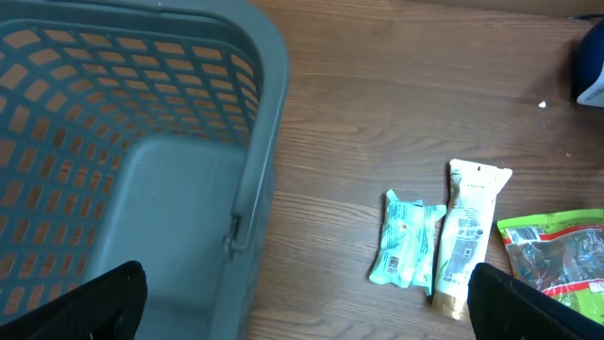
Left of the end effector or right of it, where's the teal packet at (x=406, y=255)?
right
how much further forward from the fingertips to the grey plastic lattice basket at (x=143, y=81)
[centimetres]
~25.8 cm
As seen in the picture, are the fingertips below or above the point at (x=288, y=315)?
above
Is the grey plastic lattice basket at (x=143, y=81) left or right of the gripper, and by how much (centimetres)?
16.8 cm to the left
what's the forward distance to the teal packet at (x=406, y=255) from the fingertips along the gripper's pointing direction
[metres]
~0.241 m
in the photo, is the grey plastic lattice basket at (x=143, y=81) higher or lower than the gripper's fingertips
higher
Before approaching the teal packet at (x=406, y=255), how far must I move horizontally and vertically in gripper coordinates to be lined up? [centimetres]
13.5 cm to the right / 20.4 cm down
